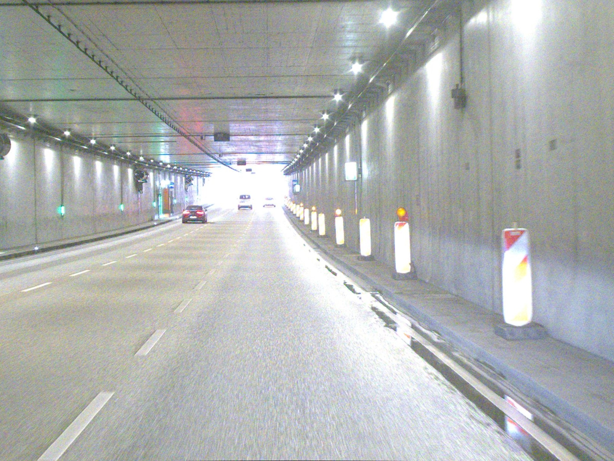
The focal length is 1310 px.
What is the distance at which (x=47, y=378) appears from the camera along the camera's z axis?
12.0 metres

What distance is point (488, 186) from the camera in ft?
63.1

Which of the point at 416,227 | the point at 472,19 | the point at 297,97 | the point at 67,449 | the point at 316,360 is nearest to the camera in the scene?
the point at 67,449

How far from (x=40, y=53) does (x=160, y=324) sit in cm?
1408

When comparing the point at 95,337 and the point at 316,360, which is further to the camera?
the point at 95,337

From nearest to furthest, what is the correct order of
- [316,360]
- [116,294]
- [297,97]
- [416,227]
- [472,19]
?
[316,360], [472,19], [116,294], [416,227], [297,97]

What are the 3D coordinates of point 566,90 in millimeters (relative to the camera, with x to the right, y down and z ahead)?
(2758, -1472, 14005)

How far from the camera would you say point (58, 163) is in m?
56.1

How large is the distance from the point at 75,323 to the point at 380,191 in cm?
2277

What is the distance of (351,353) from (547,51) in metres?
4.07

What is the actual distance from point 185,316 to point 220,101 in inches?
997

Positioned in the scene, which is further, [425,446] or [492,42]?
[492,42]

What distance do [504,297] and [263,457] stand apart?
9585mm

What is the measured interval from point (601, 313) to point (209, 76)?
78.7 feet

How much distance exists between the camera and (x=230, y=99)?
139ft

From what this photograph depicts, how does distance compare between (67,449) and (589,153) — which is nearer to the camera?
(67,449)

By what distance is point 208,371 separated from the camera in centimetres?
1282

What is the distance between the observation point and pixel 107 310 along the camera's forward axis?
19972 mm

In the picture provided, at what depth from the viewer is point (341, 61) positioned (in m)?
31.9

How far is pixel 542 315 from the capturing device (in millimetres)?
15148

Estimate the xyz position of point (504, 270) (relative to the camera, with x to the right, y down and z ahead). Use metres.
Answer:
(2.65, 0.53, 17.66)

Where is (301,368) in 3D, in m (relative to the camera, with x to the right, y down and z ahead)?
(-0.06, 1.38, 13.21)

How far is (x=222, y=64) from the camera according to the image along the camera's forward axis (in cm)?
3250
